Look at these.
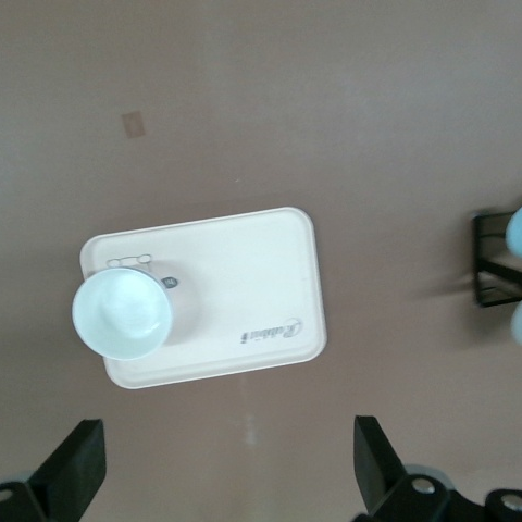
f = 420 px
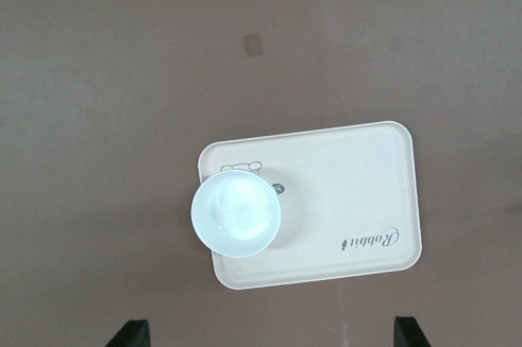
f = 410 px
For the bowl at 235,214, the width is 120 mm.
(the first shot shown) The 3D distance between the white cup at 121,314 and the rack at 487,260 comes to 491 mm.
